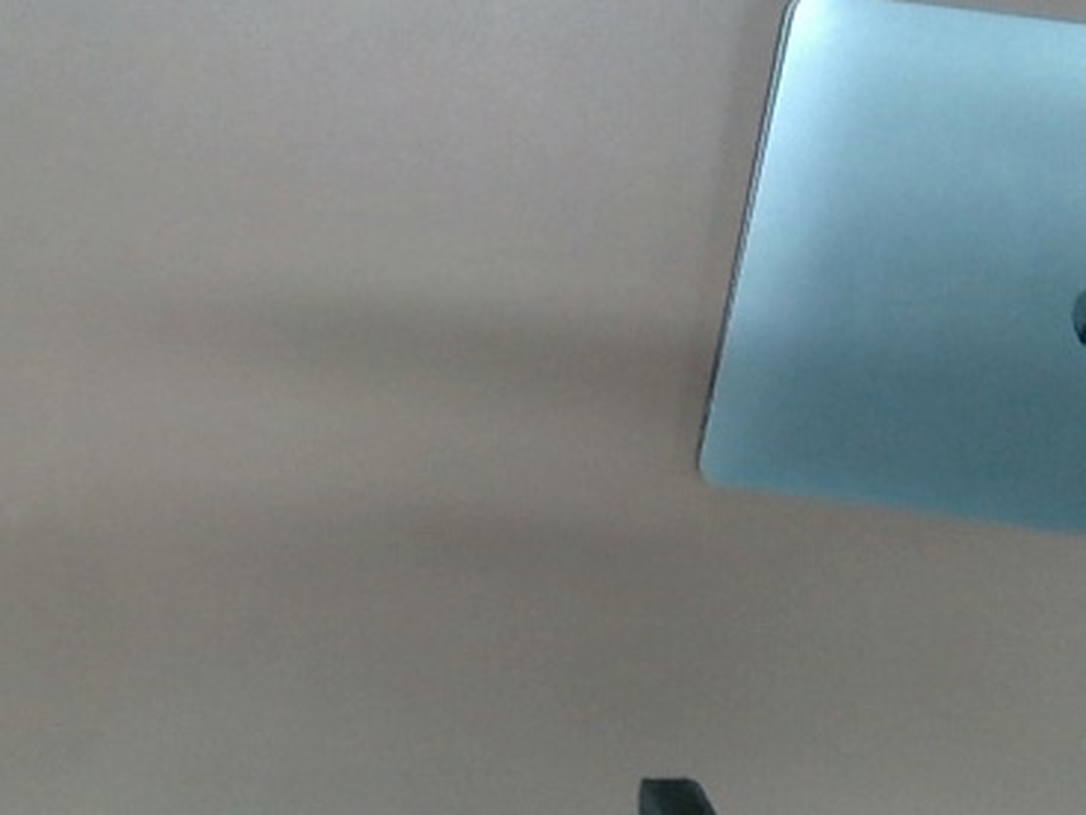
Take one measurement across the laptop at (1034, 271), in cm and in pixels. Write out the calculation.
Actual size ≈ 20.8 cm
Endpoints: (1004, 521), (1065, 26)
Size in pixels = sqrt((1065 - 1004)^2 + (521 - 26)^2) = 499 px
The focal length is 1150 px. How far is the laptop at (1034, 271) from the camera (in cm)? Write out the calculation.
Depth = focal length * actual size / size in pixels = 1150 * 20.8 / 499 = 47.9 cm
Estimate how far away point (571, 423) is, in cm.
51.0
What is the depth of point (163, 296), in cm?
50.9
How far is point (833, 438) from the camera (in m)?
0.496
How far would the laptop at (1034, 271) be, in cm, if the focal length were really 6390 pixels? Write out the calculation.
Depth = focal length * actual size / size in pixels = 6390 * 20.8 / 499 = 266.4 cm
